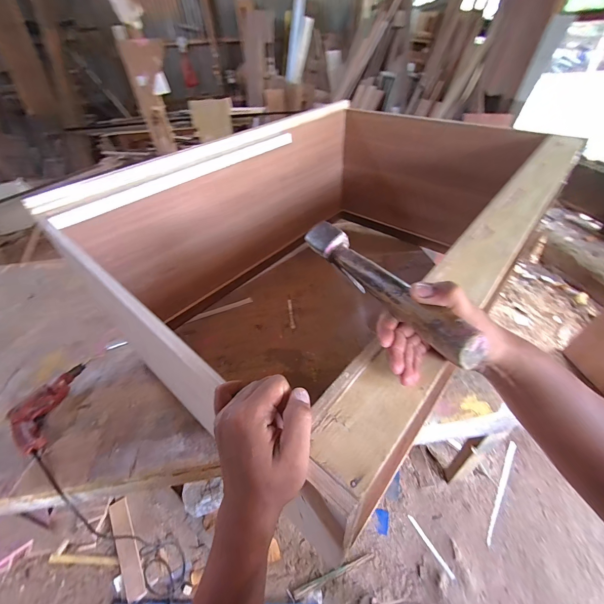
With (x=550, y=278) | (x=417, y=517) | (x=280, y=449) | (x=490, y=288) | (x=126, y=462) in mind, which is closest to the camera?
(x=280, y=449)

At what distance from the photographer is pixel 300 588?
1093mm

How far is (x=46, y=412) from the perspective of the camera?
2.729 feet

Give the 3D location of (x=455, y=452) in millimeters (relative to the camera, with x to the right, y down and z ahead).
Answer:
(691, 677, 1310)

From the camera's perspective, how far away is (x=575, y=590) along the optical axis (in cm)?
98.3

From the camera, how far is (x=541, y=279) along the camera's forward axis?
206.9cm

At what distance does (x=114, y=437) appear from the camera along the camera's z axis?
30.79 inches

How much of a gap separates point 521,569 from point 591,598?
20.2 cm

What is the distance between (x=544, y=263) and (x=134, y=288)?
2649mm

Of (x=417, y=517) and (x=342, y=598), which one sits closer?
(x=342, y=598)

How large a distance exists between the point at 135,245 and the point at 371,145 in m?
1.025

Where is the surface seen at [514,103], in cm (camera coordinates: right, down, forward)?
(135.6, -126.4, 188.3)

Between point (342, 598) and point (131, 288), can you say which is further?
point (342, 598)

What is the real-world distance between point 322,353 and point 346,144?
96.4 cm

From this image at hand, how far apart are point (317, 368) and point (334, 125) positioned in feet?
3.312

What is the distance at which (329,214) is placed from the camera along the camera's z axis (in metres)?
1.498

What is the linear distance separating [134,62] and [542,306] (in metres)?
3.277

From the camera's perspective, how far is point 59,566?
115.4 cm

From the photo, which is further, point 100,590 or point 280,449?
point 100,590

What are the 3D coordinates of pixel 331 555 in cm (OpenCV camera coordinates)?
(11.7, 99.9, 115.1)

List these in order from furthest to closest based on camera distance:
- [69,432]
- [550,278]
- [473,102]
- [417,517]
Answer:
[550,278]
[473,102]
[417,517]
[69,432]

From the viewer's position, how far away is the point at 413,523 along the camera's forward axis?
1184 millimetres

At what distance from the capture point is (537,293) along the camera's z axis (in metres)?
2.004
